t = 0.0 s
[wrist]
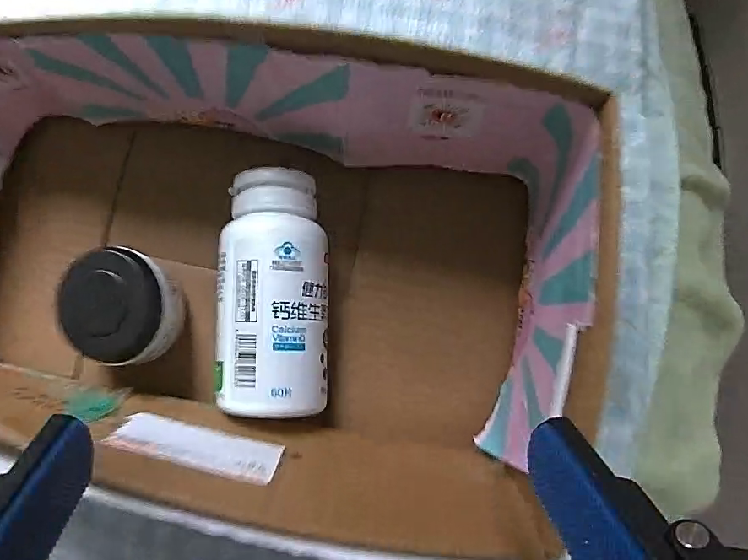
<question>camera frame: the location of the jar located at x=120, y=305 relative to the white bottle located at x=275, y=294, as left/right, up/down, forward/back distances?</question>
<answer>Left: 2.9 in / down: 0.2 in / forward: 0.3 in</answer>
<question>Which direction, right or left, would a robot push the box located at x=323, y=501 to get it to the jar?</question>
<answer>Left</answer>
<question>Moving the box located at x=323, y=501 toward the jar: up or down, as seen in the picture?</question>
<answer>Up</answer>
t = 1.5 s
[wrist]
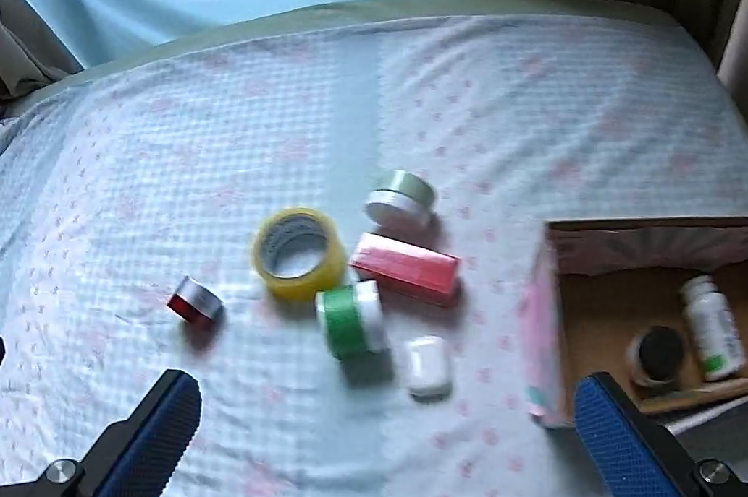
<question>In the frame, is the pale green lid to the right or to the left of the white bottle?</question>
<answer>Left</answer>
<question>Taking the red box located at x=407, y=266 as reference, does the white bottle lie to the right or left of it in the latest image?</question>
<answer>Right</answer>
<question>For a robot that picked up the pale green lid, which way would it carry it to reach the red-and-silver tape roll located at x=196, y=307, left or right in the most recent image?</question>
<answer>Left</answer>
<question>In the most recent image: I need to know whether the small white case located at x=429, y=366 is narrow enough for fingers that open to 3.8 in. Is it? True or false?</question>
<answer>True</answer>
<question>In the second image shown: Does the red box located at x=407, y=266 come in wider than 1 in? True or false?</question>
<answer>True</answer>
